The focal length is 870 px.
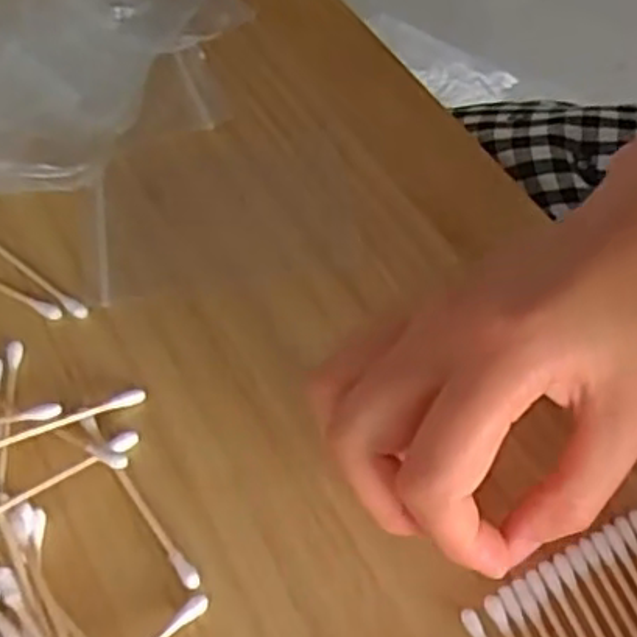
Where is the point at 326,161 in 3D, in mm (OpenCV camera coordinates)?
(4, -65, 361)

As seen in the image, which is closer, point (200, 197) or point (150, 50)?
point (200, 197)

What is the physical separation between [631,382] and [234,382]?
135 mm

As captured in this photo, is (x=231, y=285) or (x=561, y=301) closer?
(x=561, y=301)

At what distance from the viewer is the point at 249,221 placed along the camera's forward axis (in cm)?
34.4

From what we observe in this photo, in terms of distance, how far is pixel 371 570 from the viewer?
0.268 meters

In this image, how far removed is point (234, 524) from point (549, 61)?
53.73 inches

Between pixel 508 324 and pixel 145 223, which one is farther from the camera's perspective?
pixel 145 223

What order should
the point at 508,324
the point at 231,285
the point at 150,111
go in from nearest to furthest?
1. the point at 508,324
2. the point at 231,285
3. the point at 150,111

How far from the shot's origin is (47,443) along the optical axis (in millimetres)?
291

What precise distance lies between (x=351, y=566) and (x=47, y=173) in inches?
7.53

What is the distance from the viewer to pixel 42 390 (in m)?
0.311

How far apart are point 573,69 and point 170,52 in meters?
1.274

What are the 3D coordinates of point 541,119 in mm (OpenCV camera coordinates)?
(98, -88, 370)

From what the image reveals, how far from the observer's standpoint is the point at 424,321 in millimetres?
248

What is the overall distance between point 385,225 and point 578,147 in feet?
0.308

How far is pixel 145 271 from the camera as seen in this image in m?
0.333

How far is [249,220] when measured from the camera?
34.4 cm

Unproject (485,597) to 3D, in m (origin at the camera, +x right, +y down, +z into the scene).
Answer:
(0.050, 0.082, 0.258)

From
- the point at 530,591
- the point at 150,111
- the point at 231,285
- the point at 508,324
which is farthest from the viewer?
the point at 150,111

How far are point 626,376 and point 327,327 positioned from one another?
0.376 ft

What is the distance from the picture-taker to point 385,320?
0.315 metres

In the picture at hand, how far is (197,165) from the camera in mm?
356
